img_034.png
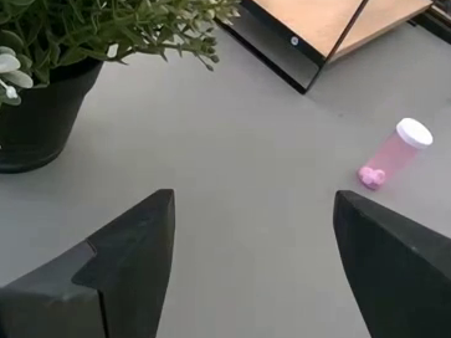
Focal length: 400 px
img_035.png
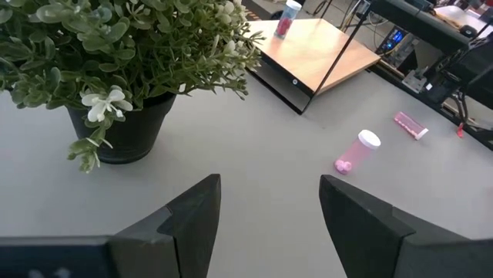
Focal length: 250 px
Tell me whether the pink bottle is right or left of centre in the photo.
right
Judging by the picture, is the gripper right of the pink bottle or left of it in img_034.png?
left
